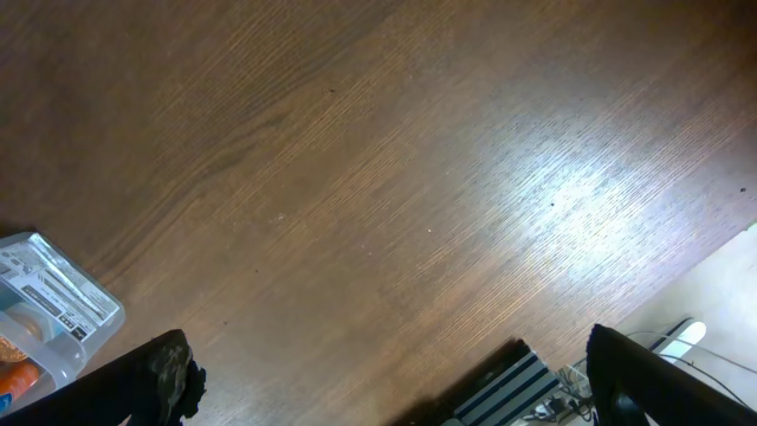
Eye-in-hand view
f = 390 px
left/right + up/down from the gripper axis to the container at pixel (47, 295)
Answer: Left: 252 mm; down: 108 mm
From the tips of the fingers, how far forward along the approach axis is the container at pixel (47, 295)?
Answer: 165 mm
